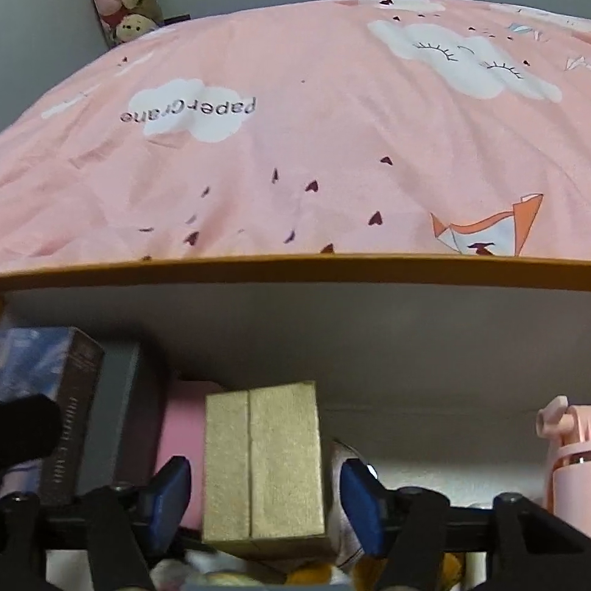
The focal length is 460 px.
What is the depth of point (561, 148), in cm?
32.5
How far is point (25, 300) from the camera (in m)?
0.192
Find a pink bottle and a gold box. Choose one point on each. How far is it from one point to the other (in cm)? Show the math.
Pink bottle: pixel (584, 472), depth ~ 12.3 cm
Gold box: pixel (262, 456), depth ~ 13.2 cm
Gap across the image ~ 10.8 cm
Depth gap = 13.2 - 12.3 = 0.9 cm
Total distance = sqrt(gap across the image**2 + depth gap**2) = sqrt(10.8**2 + 0.9**2) = 10.8 cm
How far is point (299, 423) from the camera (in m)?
0.136
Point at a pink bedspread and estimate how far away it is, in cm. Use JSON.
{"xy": [428, 126], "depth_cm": 34.6}
